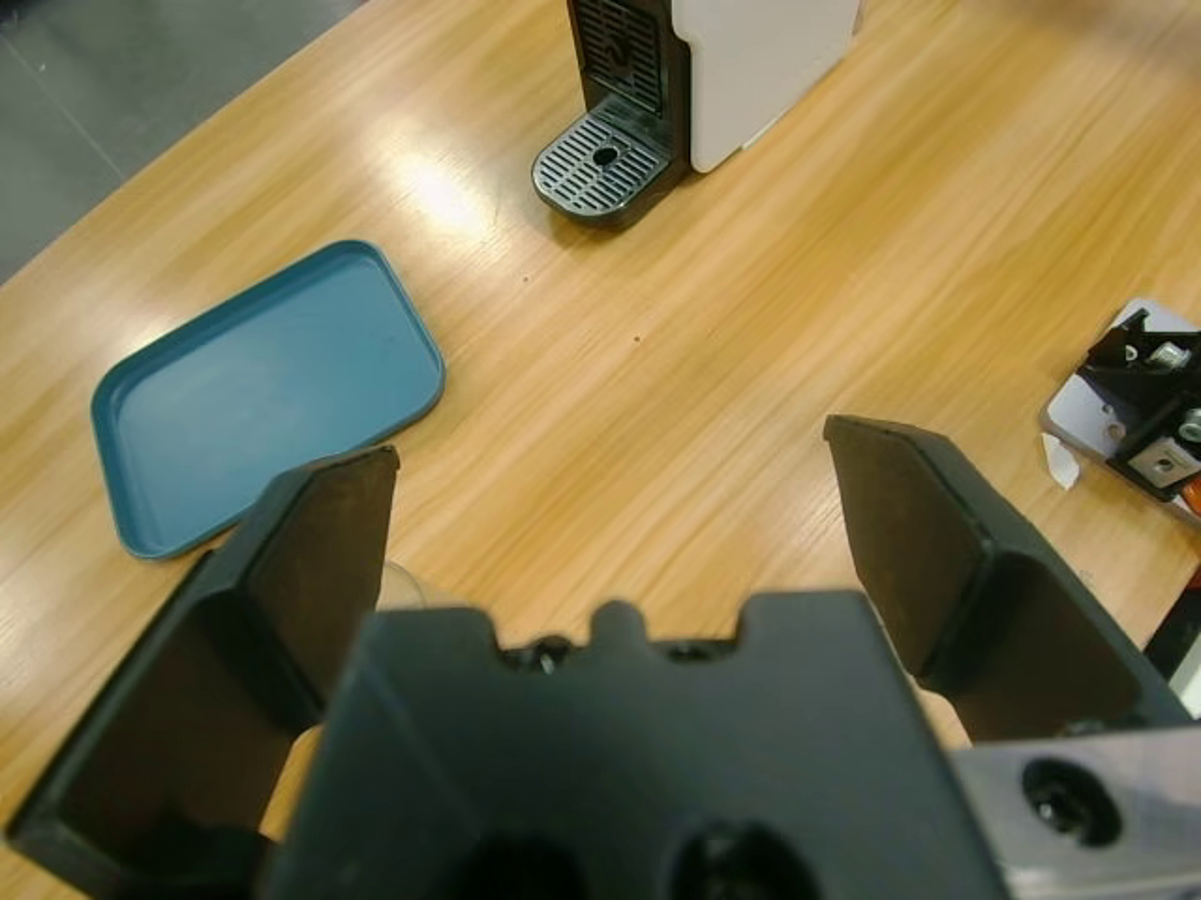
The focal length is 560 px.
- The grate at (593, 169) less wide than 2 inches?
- no
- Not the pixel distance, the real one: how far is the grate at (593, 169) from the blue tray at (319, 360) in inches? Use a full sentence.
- The actual distance between the grate at (593, 169) and the blue tray at (319, 360) is close to 9.4 inches.
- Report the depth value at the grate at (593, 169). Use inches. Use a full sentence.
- From the viewpoint of this photo, the grate at (593, 169) is 15.5 inches away.
